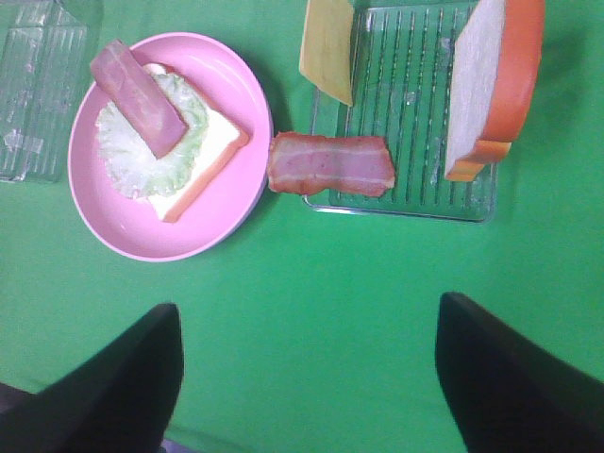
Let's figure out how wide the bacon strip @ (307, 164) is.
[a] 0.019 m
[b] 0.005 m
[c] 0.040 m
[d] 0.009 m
c
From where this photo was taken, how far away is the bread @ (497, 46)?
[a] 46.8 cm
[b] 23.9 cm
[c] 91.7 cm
b
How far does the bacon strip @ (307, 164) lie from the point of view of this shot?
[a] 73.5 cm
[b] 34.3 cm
b
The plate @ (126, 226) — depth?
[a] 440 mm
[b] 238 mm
a
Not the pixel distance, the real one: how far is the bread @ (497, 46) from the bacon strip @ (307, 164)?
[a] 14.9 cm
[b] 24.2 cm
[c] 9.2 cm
a
